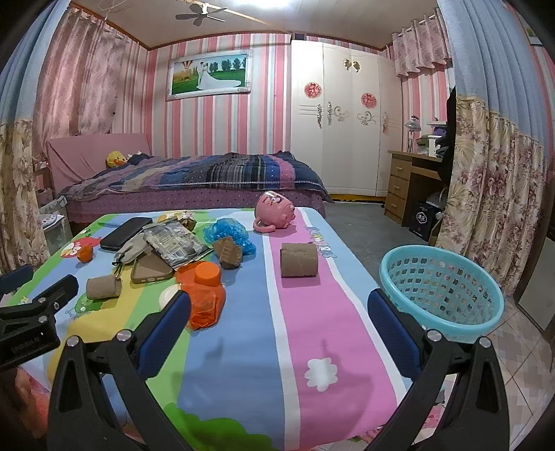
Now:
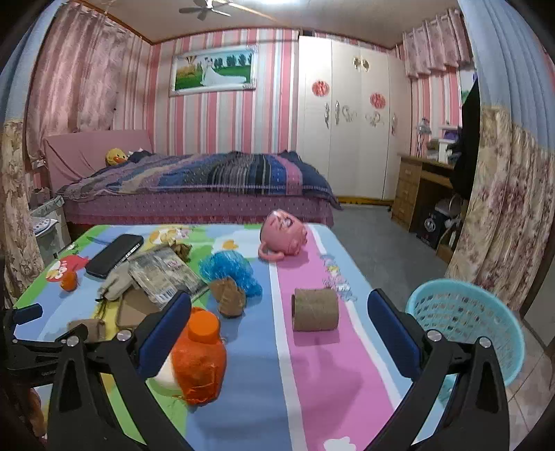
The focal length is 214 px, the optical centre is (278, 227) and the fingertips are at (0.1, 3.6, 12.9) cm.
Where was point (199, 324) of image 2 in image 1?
[203, 271]
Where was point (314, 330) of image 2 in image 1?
[299, 276]
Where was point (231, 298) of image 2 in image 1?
[230, 248]
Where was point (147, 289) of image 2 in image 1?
[160, 250]
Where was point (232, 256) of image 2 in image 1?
[231, 222]
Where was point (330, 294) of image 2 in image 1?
[310, 246]
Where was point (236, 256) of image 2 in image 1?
[235, 222]
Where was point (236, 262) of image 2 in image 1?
[235, 226]
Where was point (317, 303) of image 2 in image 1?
[300, 251]
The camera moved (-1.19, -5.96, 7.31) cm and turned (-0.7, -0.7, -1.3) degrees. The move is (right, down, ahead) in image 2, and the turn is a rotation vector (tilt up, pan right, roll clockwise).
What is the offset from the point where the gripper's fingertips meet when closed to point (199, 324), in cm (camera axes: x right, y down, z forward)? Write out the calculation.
Match in image 1: (203, 271)
Lens distortion: too large to triangulate
Depth ≈ 22.7 cm
Right of the camera ≈ -9.6 cm
Down from the camera ≈ 11.7 cm
From the fingertips = (right, down, depth) - fingertips = (-9.6, 11.7, 22.7) - (0.1, 3.6, 12.9) = (-9.7, 8.1, 9.8) cm
Between the fingers? no
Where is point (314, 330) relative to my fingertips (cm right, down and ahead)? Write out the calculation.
Match in image 1: (299, 276)
Lens distortion: too large to triangulate
Depth ≈ 24.7 cm
Right of the camera ≈ 4.6 cm
Down from the camera ≈ 13.0 cm
From the fingertips = (right, down, depth) - fingertips = (4.6, 13.0, 24.7) - (0.1, 3.6, 12.9) = (4.5, 9.4, 11.8) cm
Between the fingers? no
